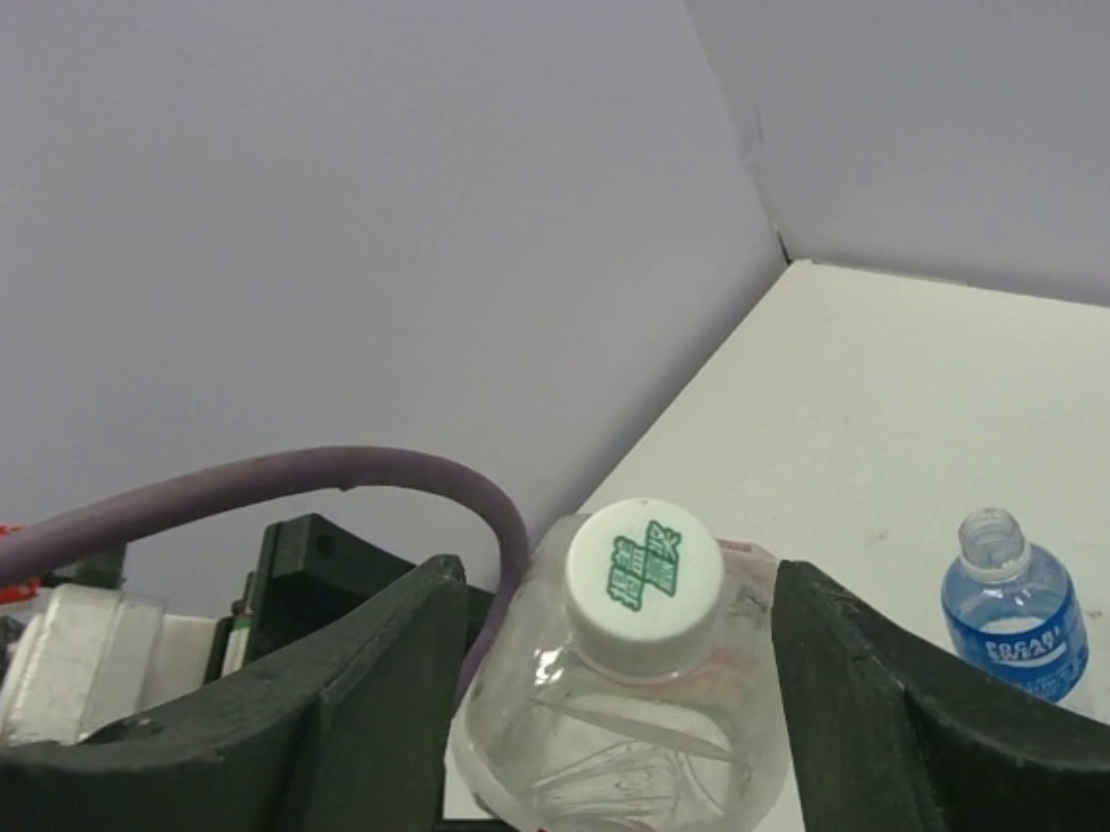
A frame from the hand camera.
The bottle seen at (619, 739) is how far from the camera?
0.176 metres

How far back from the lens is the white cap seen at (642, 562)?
0.154 metres

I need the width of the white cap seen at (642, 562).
0.028 metres

